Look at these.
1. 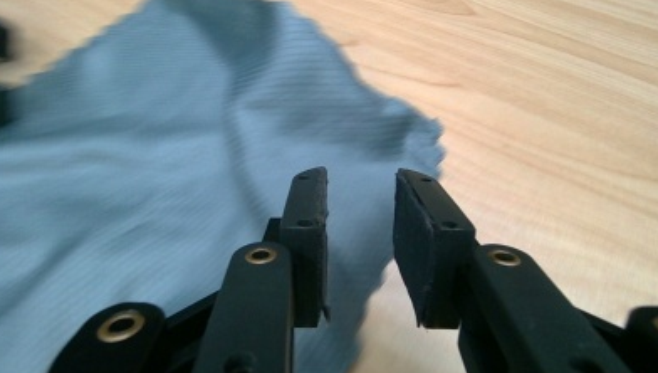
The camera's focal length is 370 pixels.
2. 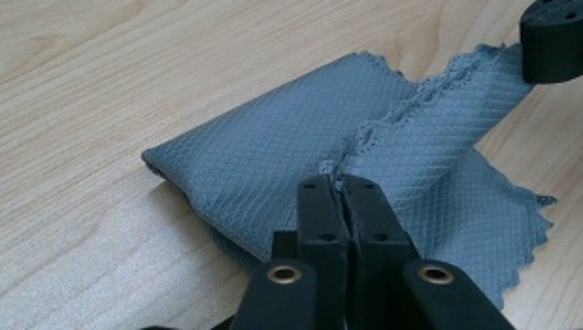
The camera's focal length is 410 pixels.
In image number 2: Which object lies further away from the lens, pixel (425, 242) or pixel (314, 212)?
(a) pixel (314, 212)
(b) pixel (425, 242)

(b) pixel (425, 242)

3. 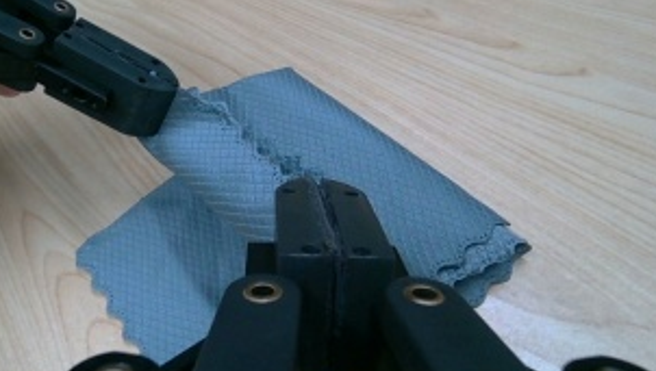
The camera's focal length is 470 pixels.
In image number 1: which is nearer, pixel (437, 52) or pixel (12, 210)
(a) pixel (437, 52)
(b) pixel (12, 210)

(b) pixel (12, 210)

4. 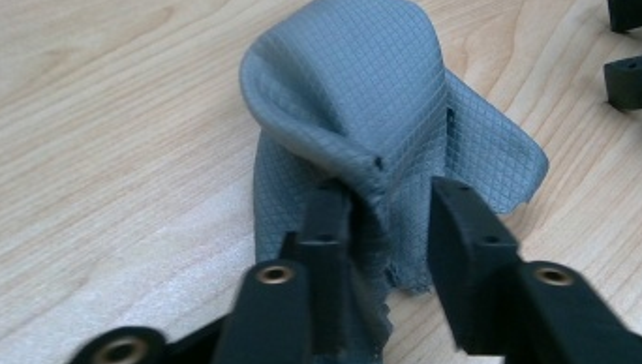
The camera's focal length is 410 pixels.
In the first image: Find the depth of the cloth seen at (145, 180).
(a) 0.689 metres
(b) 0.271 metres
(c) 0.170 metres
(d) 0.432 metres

(c) 0.170 metres

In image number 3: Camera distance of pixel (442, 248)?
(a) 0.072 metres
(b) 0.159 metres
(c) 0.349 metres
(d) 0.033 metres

(b) 0.159 metres

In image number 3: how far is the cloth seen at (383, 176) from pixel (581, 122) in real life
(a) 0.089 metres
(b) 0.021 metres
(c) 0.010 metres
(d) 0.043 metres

(a) 0.089 metres

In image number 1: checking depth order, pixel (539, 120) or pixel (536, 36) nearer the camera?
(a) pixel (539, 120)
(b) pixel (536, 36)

(a) pixel (539, 120)

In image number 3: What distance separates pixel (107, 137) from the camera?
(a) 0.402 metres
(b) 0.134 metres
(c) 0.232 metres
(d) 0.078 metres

(c) 0.232 metres

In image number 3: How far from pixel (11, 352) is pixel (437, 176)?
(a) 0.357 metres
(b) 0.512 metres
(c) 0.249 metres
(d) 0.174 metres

(d) 0.174 metres

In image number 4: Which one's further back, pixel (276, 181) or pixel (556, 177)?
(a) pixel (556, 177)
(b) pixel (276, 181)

(a) pixel (556, 177)

